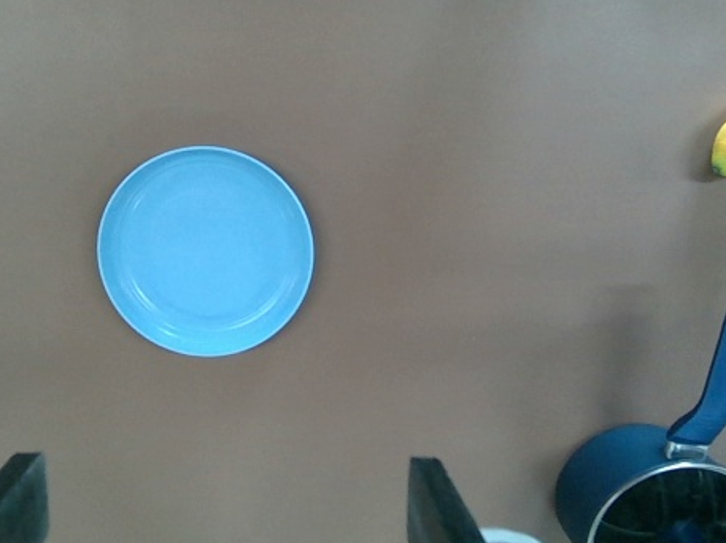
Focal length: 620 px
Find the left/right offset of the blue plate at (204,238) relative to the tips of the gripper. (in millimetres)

Left by 51 mm

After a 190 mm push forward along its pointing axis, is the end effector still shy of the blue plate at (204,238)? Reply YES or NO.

YES

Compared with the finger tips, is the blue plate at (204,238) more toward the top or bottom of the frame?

Top

